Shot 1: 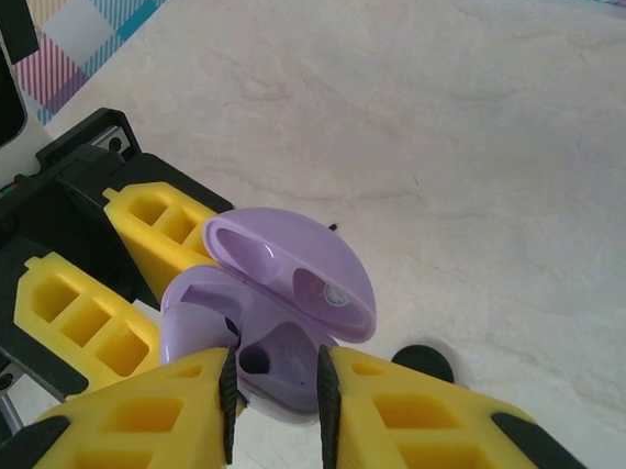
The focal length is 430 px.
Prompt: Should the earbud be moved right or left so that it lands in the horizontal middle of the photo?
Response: right

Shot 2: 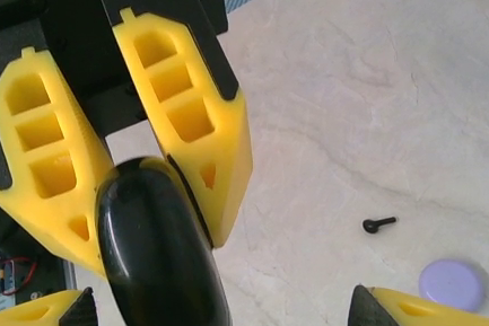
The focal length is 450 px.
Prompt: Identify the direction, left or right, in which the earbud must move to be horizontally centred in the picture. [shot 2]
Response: left

